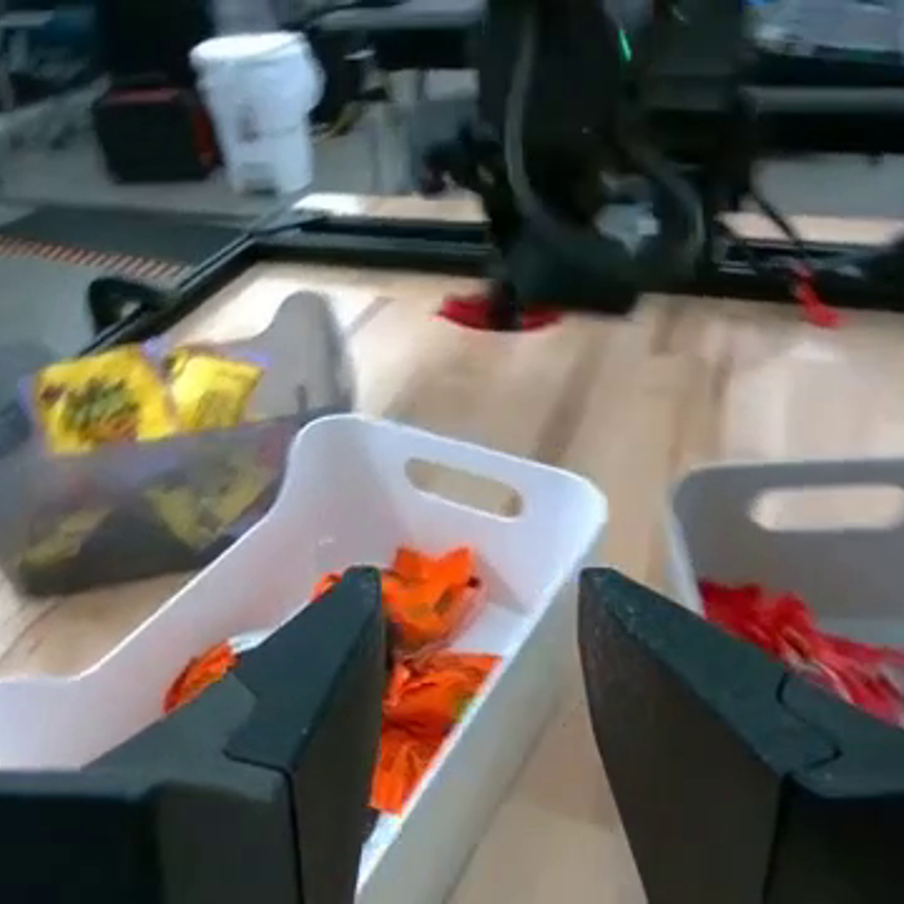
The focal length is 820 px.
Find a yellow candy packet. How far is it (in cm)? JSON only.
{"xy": [104, 403], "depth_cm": 41.4}
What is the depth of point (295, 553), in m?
0.360
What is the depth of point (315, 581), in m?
0.374
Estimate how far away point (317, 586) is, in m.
0.374
